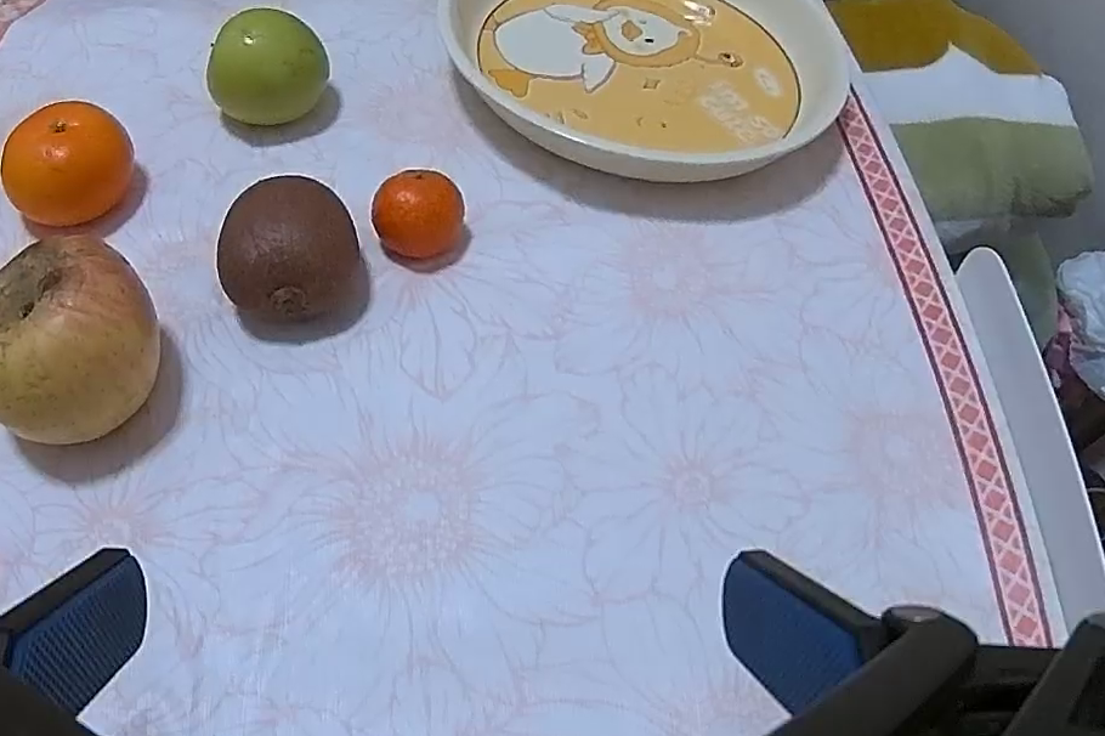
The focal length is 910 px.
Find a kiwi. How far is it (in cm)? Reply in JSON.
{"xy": [290, 252], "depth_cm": 32.5}
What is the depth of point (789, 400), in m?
0.328
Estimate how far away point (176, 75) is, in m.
0.439
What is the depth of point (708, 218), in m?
0.380
